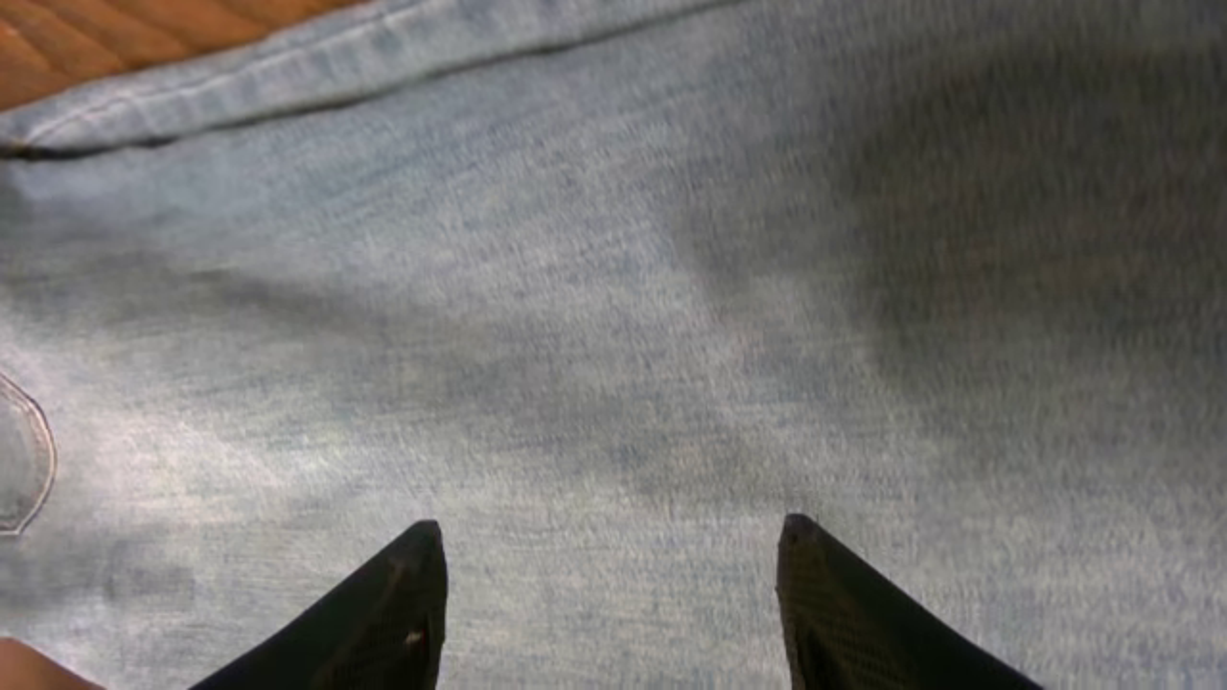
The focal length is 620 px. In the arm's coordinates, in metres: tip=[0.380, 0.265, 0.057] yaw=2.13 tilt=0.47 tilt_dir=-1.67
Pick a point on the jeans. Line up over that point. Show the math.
Jeans: at (595, 278)
Spot straight below the gripper: (710, 445)
Offset right in the image ~ -0.031 m
Offset up in the image ~ 0.042 m
Image right, in the arm's axes = (cos(yaw), sin(yaw)) = (cos(2.13), sin(2.13)) = (-0.531, 0.848)
Image up, in the arm's axes = (-sin(yaw), cos(yaw)) = (-0.848, -0.531)
Move = offset right * image right + offset up * image up = -0.031 * (-0.531, 0.848) + 0.042 * (-0.848, -0.531) = (-0.019, -0.049) m
New position = tip + move = (0.380, 0.265) + (-0.019, -0.049) = (0.361, 0.216) m
Length of the move = sqrt((-0.019)**2 + (-0.049)**2) = 0.053 m
Lined up before the move (within 0.02 m)? 0.053 >= 0.02, so no
